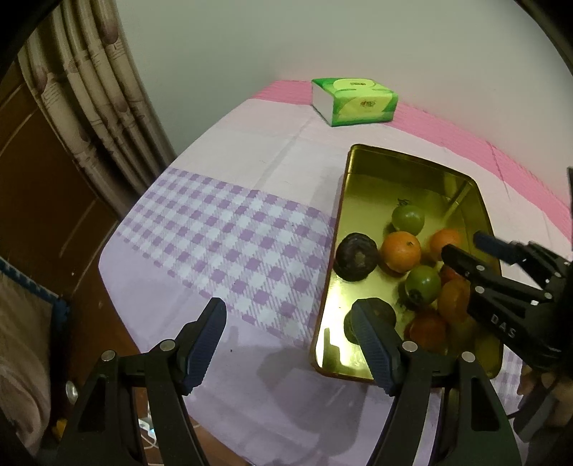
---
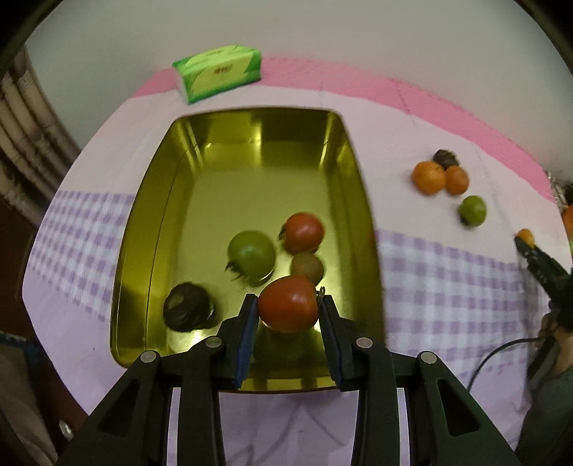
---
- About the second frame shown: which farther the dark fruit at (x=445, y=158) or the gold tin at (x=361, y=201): The dark fruit
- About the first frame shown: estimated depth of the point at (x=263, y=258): 8.5 inches
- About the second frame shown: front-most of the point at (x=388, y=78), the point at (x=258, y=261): The point at (x=258, y=261)
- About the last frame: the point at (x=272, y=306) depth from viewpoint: 4.4 inches
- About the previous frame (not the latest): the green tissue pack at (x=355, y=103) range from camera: 11.5 inches
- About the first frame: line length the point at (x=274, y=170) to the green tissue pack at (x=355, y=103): 7.3 inches
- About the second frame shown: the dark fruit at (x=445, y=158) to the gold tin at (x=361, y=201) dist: 7.3 inches
